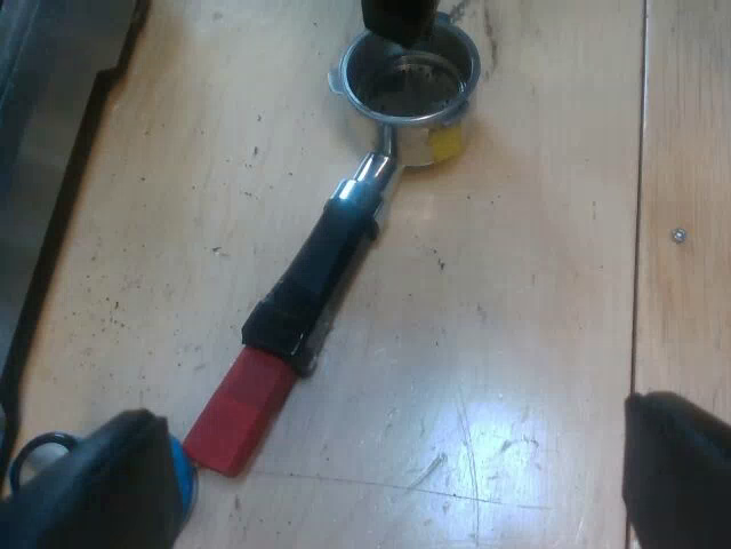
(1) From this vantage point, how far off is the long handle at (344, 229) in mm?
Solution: 286 mm
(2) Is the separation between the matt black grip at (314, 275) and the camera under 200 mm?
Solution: No
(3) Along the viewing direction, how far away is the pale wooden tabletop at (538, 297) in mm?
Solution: 292 mm
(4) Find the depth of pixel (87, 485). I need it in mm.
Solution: 90 mm
